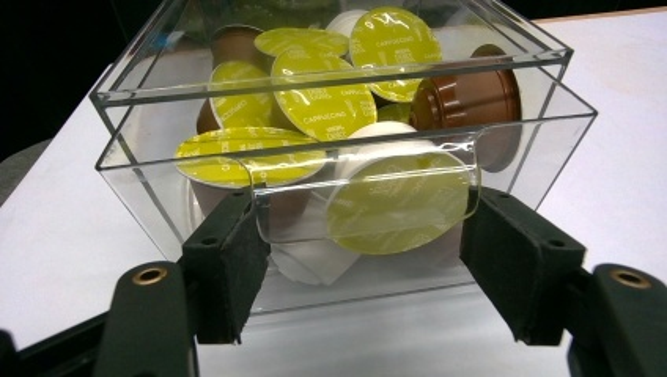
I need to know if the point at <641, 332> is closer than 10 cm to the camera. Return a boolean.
true
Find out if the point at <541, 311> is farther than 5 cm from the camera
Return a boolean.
true
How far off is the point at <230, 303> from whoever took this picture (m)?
About 0.077 m from the camera.
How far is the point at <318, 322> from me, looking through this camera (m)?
Approximately 0.204 m.
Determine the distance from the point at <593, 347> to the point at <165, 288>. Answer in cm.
About 8.3 cm.
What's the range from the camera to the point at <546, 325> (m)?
That's 0.077 m.
